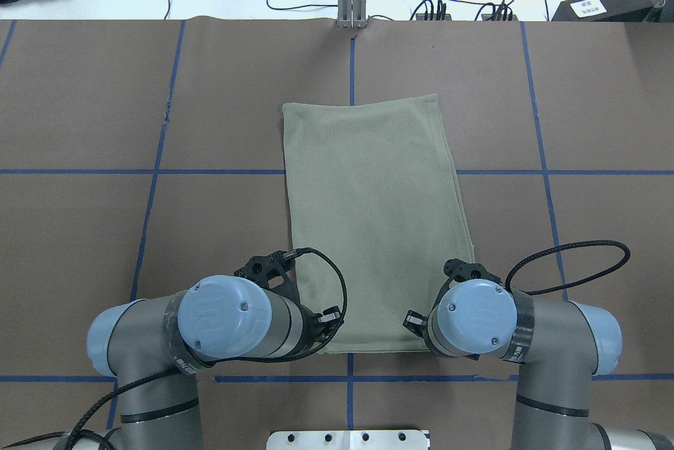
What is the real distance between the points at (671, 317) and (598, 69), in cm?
55.9
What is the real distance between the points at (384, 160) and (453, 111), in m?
0.19
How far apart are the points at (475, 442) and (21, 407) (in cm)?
76.4
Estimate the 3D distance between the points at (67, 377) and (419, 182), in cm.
72.0
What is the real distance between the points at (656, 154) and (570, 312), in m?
0.65
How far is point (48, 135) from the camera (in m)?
0.92
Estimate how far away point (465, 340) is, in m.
0.45
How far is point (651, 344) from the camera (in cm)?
78.8
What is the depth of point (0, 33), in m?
1.02
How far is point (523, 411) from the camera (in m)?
0.47
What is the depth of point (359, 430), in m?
0.72
